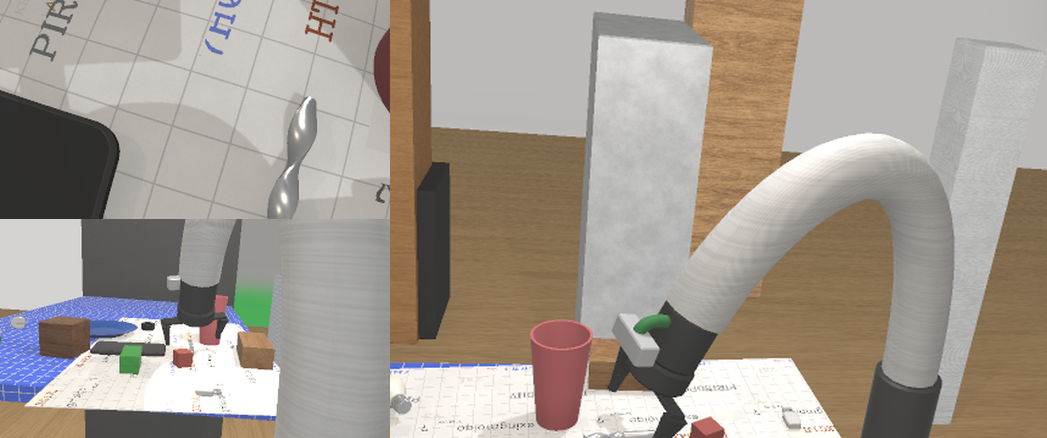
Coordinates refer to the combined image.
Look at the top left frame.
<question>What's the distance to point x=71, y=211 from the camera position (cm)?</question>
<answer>11.6 cm</answer>
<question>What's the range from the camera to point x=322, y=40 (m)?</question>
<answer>0.135 m</answer>
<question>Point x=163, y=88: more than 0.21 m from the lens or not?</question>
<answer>No</answer>
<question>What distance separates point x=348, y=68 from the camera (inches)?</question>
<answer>5.2 in</answer>
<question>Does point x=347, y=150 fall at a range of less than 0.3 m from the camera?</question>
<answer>Yes</answer>
